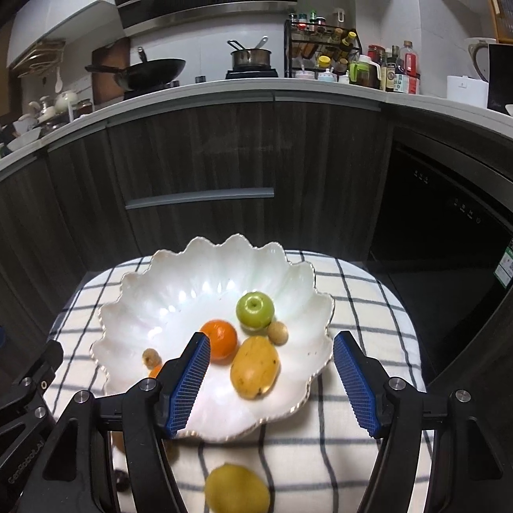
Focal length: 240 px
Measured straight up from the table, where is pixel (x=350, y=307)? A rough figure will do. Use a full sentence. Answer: Pixel (x=350, y=307) is 0 inches above the table.
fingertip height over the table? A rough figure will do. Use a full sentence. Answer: To bring its tips level with the table, the hand must descend 6 inches.
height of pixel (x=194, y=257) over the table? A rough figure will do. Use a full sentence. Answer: Relative to the table, the height of pixel (x=194, y=257) is 2 inches.
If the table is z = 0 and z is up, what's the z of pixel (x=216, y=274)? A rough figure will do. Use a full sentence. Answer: Pixel (x=216, y=274) is 1 inch above the table.
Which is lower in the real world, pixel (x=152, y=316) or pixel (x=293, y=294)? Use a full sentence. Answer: Of pixel (x=152, y=316) and pixel (x=293, y=294), pixel (x=152, y=316) is lower.
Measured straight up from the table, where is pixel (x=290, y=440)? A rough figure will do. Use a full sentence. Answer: Relative to the table, the height of pixel (x=290, y=440) is 0 inches.
